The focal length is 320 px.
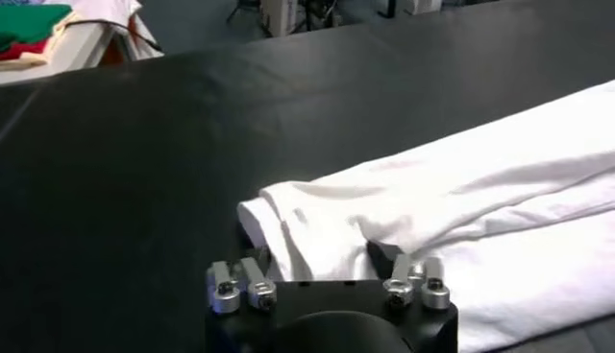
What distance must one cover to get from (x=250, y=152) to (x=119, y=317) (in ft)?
0.538

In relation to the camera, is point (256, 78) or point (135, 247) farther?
point (256, 78)

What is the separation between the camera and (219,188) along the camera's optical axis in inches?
10.70

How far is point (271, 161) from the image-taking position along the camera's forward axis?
0.952ft

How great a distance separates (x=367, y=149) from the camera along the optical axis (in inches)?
11.54

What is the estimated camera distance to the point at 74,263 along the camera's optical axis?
232 millimetres

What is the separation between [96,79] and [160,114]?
5.66 inches

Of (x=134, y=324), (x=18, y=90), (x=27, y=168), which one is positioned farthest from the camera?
(x=18, y=90)

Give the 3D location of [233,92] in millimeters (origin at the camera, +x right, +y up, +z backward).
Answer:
(-87, 99, -369)

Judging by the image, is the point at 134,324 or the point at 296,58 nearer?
the point at 134,324

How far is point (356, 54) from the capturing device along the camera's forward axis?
412 mm

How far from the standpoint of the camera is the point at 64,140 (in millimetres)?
329

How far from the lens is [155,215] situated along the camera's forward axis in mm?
257

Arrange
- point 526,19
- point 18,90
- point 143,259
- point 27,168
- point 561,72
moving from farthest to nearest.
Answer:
point 526,19
point 18,90
point 561,72
point 27,168
point 143,259

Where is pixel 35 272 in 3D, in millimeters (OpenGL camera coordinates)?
(-200, -70, -229)

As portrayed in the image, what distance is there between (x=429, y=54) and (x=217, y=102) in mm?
271

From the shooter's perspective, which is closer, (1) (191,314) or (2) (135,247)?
(1) (191,314)

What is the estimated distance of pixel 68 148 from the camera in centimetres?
32.1

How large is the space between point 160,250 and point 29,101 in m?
0.316

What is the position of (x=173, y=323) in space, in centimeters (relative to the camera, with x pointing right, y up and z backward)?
(-8.6, -9.3, -20.0)

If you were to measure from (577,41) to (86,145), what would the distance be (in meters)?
0.595

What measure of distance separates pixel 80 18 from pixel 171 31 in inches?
87.18

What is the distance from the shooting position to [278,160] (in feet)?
0.950
